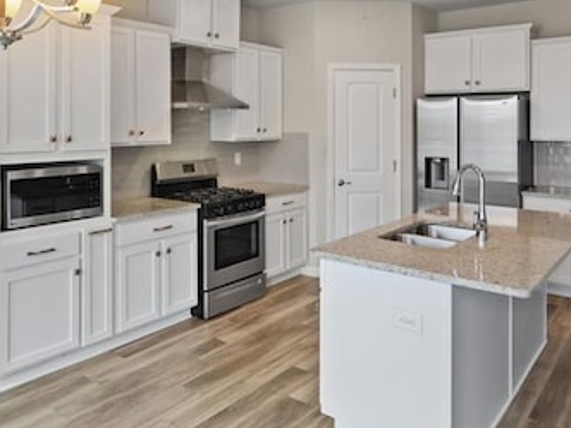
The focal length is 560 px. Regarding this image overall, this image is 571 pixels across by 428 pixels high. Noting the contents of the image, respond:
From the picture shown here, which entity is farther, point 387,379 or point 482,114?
point 482,114

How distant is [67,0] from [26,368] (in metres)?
2.24

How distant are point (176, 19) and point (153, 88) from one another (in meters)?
0.61

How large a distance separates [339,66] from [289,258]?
1.87 metres

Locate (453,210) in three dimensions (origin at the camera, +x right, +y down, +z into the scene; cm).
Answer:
(105, -3, 364)

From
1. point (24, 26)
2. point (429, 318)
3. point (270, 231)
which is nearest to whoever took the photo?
point (24, 26)

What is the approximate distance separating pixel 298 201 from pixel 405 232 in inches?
90.4

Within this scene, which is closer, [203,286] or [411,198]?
[203,286]

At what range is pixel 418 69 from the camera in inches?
216

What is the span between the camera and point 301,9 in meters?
5.26

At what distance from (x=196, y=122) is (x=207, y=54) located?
0.63m

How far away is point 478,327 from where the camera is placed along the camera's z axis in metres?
2.54

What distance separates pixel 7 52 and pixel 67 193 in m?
0.87

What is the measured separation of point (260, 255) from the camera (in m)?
4.81

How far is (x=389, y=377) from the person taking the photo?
2.47 m

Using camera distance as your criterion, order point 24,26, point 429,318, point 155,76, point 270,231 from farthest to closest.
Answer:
point 270,231, point 155,76, point 429,318, point 24,26

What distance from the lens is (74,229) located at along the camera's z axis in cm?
327

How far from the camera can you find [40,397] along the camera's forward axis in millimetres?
3008

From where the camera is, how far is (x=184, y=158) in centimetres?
487

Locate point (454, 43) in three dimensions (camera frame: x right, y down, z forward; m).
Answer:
(1.59, -1.62, 5.33)

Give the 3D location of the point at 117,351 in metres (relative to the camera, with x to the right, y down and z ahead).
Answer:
(-1.11, 0.90, 3.65)

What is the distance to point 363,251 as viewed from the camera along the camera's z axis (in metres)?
2.52

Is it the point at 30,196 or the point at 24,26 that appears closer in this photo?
the point at 24,26
